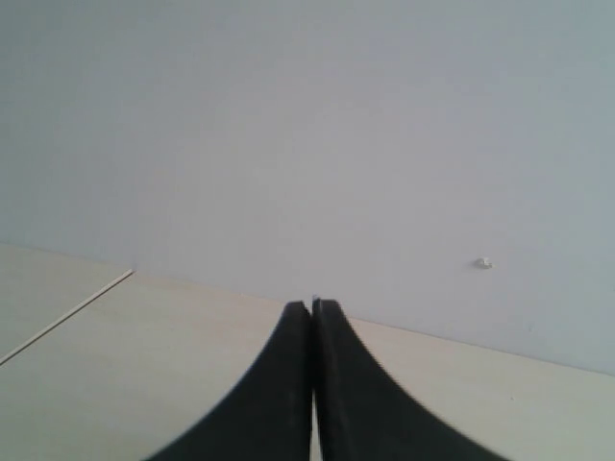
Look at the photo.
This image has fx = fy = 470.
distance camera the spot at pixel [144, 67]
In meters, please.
0.675 meters.
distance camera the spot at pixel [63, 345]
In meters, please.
0.563 meters.
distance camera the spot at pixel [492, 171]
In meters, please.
0.624 meters.
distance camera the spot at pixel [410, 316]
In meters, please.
0.714 meters.
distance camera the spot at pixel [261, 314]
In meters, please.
0.705 meters.
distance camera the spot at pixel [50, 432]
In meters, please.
0.430 meters.
